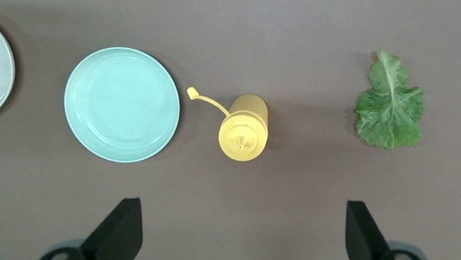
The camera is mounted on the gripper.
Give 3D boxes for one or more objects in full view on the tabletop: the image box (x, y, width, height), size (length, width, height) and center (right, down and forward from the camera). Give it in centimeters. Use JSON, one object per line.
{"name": "yellow sauce bottle", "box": [187, 87, 81, 75], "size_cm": [11.5, 6.4, 16.9], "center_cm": [0.2, -2.4, 52.8]}
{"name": "green lettuce leaf", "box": [355, 51, 69, 99], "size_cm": [16.0, 11.0, 2.4], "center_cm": [27.1, -4.5, 55.9]}
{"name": "turquoise plate", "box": [64, 47, 116, 115], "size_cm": [19.3, 19.1, 2.1], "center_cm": [-18.3, -4.4, 62.7]}

